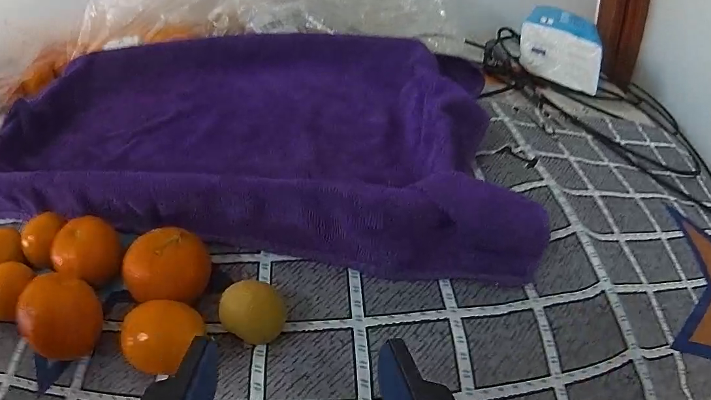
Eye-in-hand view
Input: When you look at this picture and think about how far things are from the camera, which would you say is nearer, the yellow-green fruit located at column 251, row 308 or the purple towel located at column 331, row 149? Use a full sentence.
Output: Of the yellow-green fruit located at column 251, row 308 and the purple towel located at column 331, row 149, the lower depth value goes to the yellow-green fruit.
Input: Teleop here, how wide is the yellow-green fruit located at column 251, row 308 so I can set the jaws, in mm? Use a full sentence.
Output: The physical width of the yellow-green fruit located at column 251, row 308 comes out to 28 millimeters.
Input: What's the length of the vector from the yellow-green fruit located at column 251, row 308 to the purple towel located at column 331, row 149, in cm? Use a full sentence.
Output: Taking depth into account, the yellow-green fruit located at column 251, row 308 and the purple towel located at column 331, row 149 are 12.8 centimeters apart.
